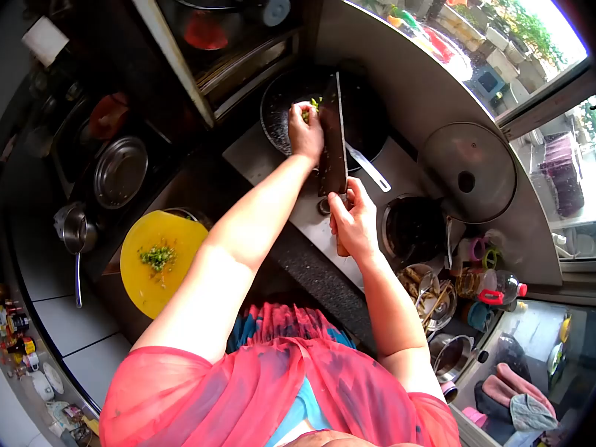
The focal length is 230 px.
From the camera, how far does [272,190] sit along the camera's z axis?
331 millimetres

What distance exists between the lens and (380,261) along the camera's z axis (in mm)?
330

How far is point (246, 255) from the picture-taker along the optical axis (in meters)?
0.30

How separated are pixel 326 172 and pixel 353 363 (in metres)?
0.31

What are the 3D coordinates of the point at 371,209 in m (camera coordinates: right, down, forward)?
(0.114, -0.022, 0.344)

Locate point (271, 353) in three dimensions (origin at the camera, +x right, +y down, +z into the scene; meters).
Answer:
(-0.032, 0.171, 0.267)

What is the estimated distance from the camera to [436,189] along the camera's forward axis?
627 mm

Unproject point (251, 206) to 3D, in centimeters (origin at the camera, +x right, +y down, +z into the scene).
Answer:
(-6.4, -2.3, 31.6)

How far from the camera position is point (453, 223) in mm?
736

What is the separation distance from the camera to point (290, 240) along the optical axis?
24.56 inches

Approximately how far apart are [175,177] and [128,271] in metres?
0.34

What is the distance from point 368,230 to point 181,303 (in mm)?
269

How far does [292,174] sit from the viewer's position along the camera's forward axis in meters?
0.35

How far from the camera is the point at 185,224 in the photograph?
62.6 centimetres

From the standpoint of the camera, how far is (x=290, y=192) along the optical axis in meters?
0.36
